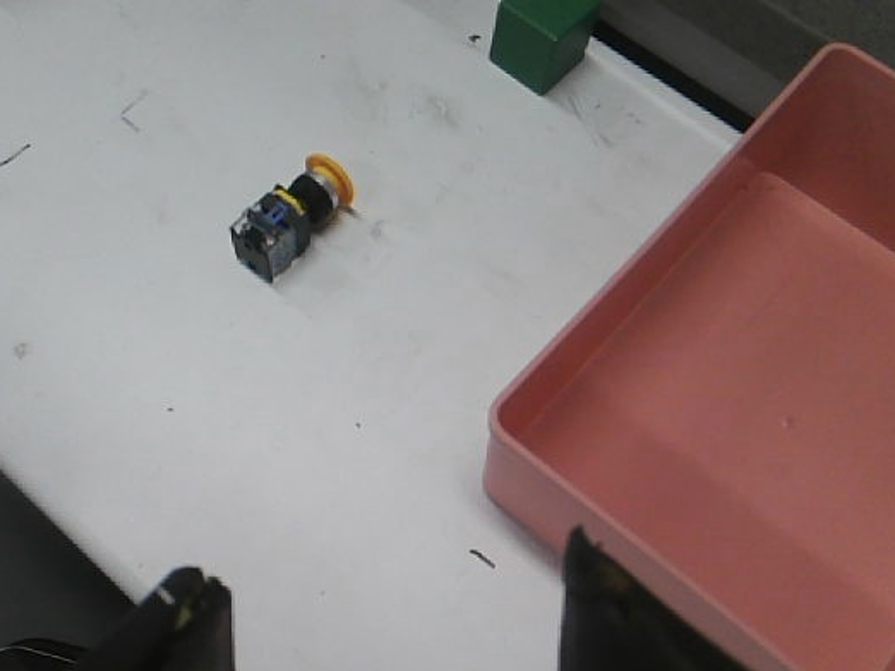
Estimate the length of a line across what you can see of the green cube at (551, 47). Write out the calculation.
Actual size ≈ 6.2 cm
Edges: (491, 47), (585, 47)
Size in the image = 585 - 491 = 94 px
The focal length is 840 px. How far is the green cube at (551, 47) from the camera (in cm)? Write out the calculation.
Depth = focal length · actual size / size in the image = 840 · 6.2 / 94 = 55.4 cm
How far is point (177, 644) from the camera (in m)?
0.091
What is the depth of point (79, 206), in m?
0.528
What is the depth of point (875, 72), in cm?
45.8
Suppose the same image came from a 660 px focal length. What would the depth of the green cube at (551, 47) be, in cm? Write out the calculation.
Depth = focal length · actual size / size in the image = 660 · 6.2 / 94 = 43.5 cm
